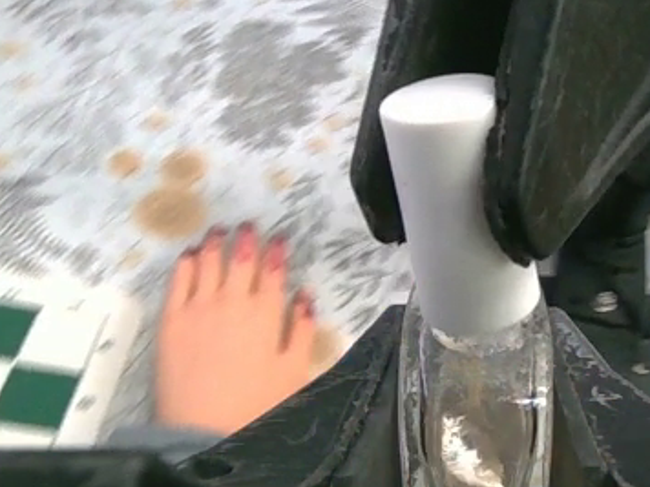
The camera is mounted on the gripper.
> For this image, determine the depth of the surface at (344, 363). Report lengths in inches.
Estimated at 4.5 inches.
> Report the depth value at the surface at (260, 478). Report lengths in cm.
Somewhere near 7.3 centimetres.
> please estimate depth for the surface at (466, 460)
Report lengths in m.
It's about 0.105 metres away.
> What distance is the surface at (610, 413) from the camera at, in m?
Depth: 0.089 metres.
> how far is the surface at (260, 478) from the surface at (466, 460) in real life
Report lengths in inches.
roughly 1.6 inches
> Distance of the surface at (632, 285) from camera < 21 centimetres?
nope
